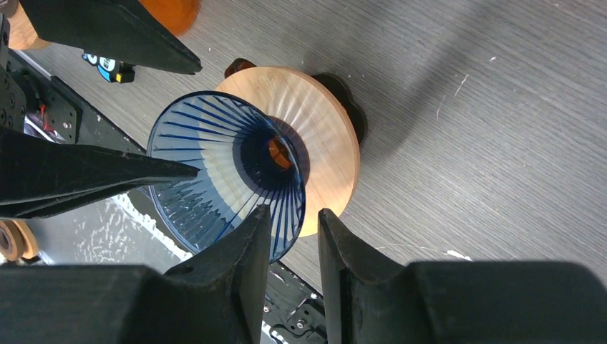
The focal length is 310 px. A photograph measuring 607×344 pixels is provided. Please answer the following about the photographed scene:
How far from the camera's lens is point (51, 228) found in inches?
25.13

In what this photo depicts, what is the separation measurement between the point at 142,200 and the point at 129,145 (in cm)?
8.2

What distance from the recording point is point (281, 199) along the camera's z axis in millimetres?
206

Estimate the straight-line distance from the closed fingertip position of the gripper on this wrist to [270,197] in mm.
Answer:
72

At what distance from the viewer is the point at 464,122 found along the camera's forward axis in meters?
0.234

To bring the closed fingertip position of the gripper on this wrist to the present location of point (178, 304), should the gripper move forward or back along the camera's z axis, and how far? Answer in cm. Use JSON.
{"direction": "back", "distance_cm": 10.6}

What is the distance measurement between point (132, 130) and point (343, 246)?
0.405 meters

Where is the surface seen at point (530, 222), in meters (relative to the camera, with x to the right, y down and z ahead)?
(0.180, 0.036, 0.239)

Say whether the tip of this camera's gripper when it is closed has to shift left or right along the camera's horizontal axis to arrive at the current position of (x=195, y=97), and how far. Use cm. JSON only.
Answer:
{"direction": "left", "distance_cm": 4.7}

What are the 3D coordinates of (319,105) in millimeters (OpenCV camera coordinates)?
(12, -41, 180)

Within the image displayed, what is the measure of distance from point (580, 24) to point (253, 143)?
217mm

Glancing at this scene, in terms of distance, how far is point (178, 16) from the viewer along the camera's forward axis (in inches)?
11.65

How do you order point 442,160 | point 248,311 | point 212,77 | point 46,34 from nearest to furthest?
point 248,311 < point 46,34 < point 442,160 < point 212,77

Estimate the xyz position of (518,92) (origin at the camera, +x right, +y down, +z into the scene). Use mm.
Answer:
(152, -58, 213)

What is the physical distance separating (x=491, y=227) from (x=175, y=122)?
251 mm

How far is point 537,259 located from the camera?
0.250 metres

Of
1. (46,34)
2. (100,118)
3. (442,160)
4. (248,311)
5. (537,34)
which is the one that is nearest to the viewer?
(248,311)

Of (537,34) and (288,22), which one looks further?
(288,22)

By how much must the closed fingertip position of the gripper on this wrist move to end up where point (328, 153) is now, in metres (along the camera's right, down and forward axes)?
(0.021, -0.031, 0.039)

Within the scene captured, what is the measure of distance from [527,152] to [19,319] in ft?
0.902

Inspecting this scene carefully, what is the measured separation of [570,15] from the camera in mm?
188

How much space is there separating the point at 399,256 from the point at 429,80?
165 mm

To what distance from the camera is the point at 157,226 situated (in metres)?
0.461

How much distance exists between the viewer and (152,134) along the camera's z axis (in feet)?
0.525

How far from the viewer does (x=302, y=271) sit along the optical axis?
1.205 feet

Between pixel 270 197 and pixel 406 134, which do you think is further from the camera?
pixel 406 134

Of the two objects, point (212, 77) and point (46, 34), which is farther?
point (212, 77)
